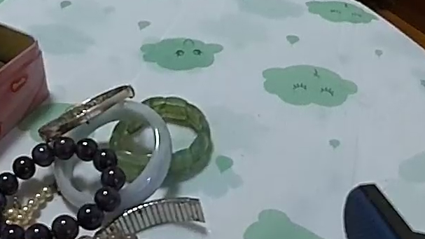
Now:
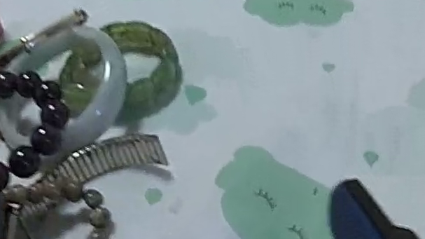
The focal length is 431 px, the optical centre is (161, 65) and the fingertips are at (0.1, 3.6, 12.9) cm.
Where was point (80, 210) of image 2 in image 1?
out of view
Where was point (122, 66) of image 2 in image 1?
[168, 139]
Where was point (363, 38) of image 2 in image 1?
[364, 118]
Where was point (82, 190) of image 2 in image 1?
out of view
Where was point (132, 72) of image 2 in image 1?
[175, 144]
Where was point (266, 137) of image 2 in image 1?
[283, 201]
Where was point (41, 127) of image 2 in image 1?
[104, 189]
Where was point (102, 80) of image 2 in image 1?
[151, 150]
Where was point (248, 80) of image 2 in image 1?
[268, 153]
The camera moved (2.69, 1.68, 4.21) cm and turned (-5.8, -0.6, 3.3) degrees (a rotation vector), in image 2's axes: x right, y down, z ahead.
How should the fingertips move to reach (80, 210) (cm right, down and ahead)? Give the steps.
Same point in image 1: out of view, so can't triangulate
Depth ~ 17.4 cm
Right of the camera ~ -3.5 cm
Down from the camera ~ 6.2 cm
From the fingertips = (right, down, depth) - fingertips = (-3.5, 6.2, 17.4) - (0.1, 3.6, 12.9) = (-3.6, 2.6, 4.5) cm
Between the fingers? no
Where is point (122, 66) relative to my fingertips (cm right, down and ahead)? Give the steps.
Same point in image 1: (168, 139)
Lens distortion: small
Corrected for the turn = (168, 139) rotated by (5.8, 0.6, -3.3) degrees = (175, 94)
Disparity in x = 175 - 122 = 53 px
Pixels from centre = 175 - 161 = 14 px
Depth = (focal length * move right - pixels from centre * move ahead) / disparity = (431 * 2.69 - 14 * 4.21) / 53 = (1159.39 - 58.94) / 53 = 1100.45 / 53 = 20.8 cm
Right of the camera = (x - centre x) * depth / focal length = (122 - 161) * 20.8 / 431 = -1.9 cm
Down from the camera = (y - centre y) * depth / focal length = (66 - 65) * 20.8 / 431 = 0.0 cm
From the fingertips = (right, down, depth) - fingertips = (-1.9, 0.0, 20.8) - (0.1, 3.6, 12.9) = (-2.0, -3.6, 7.9) cm
Between the fingers? no
